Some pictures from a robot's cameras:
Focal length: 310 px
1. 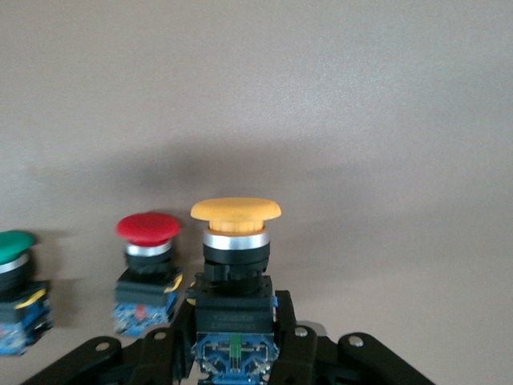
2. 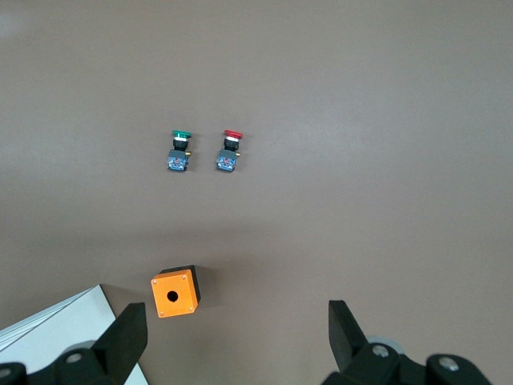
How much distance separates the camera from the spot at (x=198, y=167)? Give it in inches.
25.2 inches
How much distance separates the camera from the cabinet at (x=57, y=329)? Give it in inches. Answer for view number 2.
19.7 inches
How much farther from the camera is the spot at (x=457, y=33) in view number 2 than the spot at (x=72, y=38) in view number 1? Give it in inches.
15.9 inches
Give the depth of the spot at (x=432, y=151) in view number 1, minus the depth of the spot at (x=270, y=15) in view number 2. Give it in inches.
-16.1 inches
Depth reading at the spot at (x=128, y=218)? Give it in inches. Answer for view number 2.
25.7 inches
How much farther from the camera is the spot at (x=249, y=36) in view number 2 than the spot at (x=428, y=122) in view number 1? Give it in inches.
16.4 inches
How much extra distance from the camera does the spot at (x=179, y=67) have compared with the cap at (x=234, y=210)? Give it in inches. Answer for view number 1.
2.6 inches
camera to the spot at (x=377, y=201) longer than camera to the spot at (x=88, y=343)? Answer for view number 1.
yep
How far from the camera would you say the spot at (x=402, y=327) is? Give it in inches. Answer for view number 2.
25.6 inches
